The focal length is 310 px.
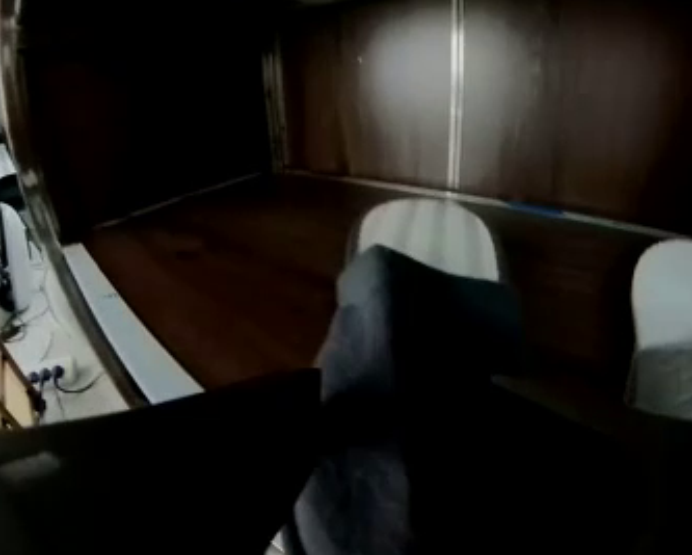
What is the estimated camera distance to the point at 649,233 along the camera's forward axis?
0.833ft

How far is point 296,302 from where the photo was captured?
235mm

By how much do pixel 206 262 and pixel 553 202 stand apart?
40.0 centimetres

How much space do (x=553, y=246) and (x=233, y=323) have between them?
0.291 m

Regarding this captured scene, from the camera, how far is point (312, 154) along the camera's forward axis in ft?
1.778

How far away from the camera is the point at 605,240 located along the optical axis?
0.849 feet

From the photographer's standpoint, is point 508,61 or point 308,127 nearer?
point 508,61

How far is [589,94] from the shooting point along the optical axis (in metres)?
0.245

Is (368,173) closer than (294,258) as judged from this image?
No

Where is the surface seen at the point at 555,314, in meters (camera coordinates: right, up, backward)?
(0.146, -0.031, -0.193)

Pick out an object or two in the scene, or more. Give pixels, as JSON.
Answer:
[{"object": "dark slipper", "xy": [397, 391]}]

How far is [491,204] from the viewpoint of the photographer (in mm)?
358

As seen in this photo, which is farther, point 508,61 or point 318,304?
point 508,61

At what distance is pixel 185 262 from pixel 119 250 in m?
0.107

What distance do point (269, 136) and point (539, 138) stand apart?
481 millimetres

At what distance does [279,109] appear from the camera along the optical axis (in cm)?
54.2

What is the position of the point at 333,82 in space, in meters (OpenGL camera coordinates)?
(-0.027, 0.313, -0.445)

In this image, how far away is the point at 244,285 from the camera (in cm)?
25.6
